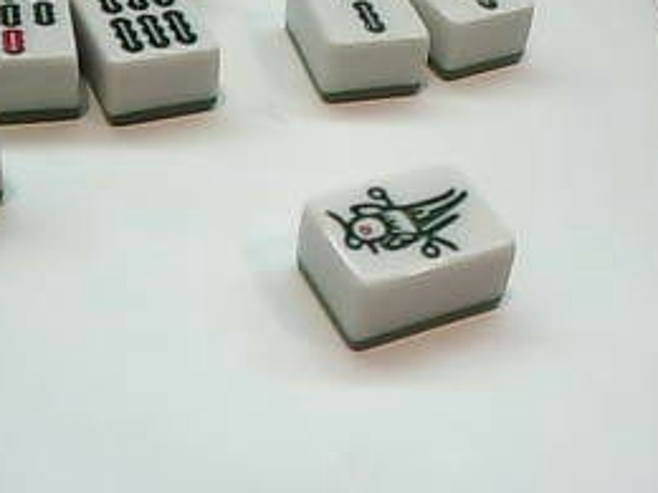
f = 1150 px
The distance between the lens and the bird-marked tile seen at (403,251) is 26.4 centimeters.
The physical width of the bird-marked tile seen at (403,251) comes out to 4.8 centimeters.
